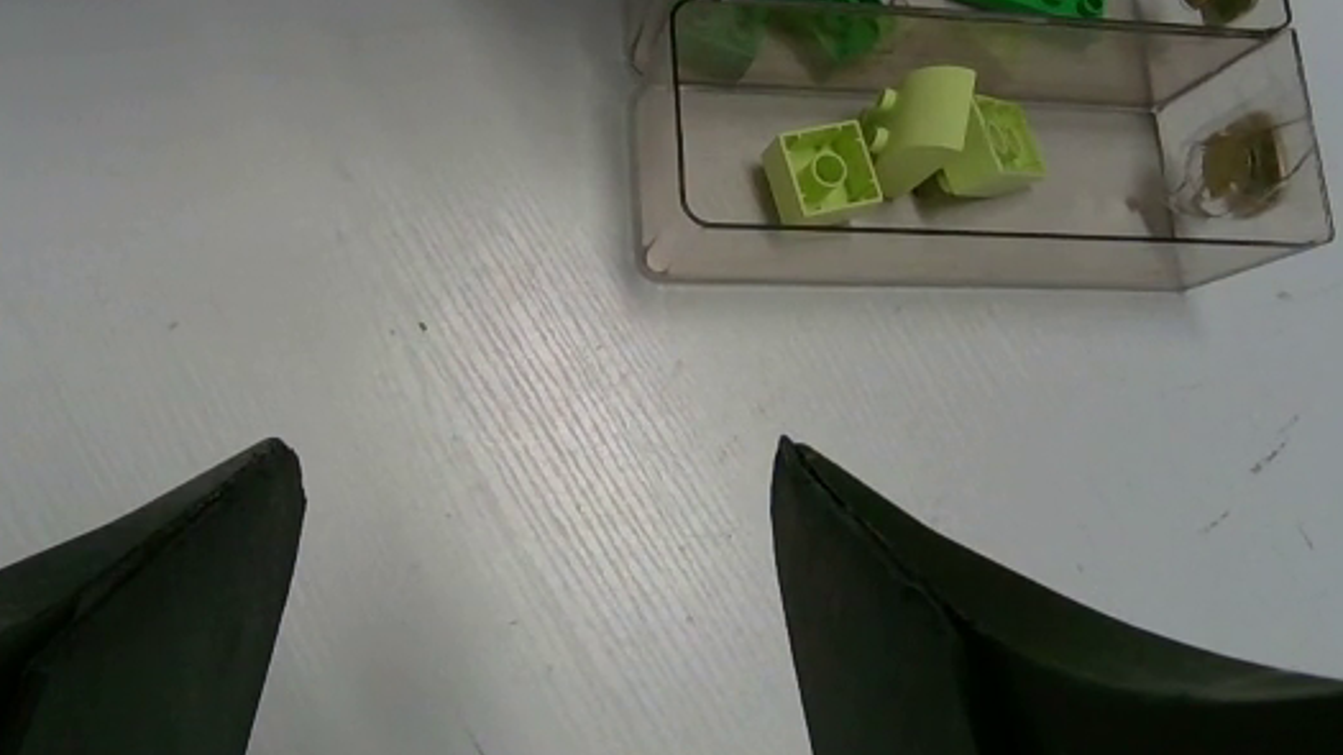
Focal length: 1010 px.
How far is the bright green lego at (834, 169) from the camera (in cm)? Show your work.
True span ≈ 3.8 cm
Endpoints: (771, 191), (870, 157)
Span in the image = √((870 - 771)² + (191 - 157)²) = 105 px
Depth = focal length × true span / span in the image = 1010 × 3.8 / 105 = 36.6 cm
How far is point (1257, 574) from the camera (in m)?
0.377
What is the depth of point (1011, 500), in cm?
36.7
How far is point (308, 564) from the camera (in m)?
0.324
